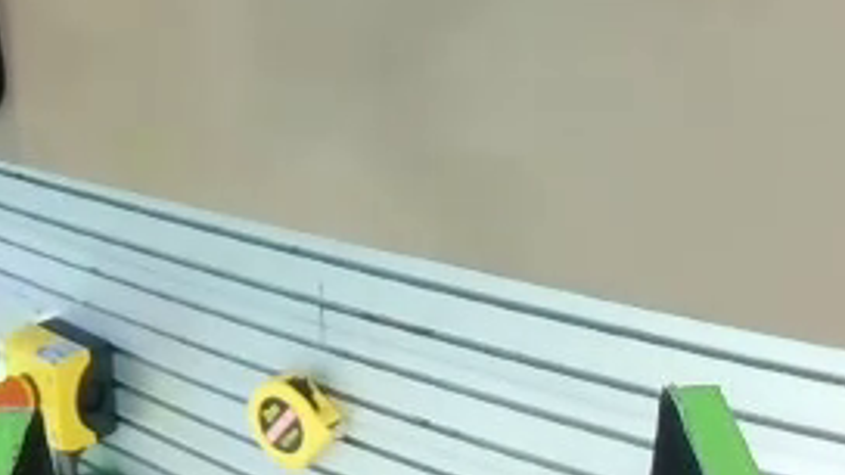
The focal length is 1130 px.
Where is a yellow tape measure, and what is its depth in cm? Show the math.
Position in the image: (296, 420)
Opposite edges: (261, 388), (325, 452)
Apparent span = √((325 - 261)² + (452 - 388)²) = 91 px
Actual span ≈ 5.9 cm
Depth = focal length · actual span / apparent span = 1130 · 5.9 / 91 = 73.3 cm
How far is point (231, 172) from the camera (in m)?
0.524
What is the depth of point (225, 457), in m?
0.786
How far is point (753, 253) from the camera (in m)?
0.369
